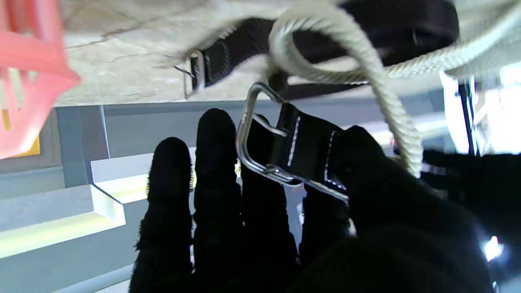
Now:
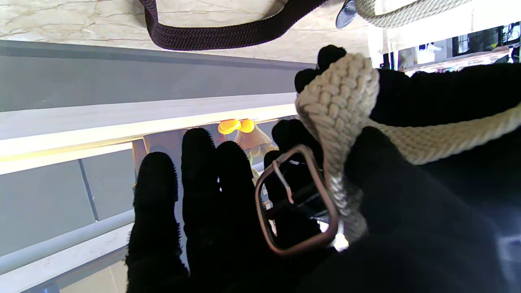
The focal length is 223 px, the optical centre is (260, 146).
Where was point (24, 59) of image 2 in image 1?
[180, 114]
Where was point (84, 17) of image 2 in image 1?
[226, 87]
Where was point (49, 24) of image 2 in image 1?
[203, 92]
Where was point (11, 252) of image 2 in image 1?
hidden
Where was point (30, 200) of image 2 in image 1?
hidden
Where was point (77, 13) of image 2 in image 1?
[225, 85]
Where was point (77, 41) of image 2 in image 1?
[211, 100]
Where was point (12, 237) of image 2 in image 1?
hidden
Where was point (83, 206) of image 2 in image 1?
hidden
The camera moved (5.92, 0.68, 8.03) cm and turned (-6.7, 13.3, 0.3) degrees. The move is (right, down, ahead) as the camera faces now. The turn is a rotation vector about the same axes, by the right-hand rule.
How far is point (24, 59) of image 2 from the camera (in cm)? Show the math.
In image 1: (180, 114)
Lens distortion: too large to triangulate
Estimated depth ≈ 26.6 cm
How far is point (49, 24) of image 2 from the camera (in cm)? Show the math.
In image 1: (203, 92)
Lens distortion: too large to triangulate
Estimated depth ≈ 23.9 cm
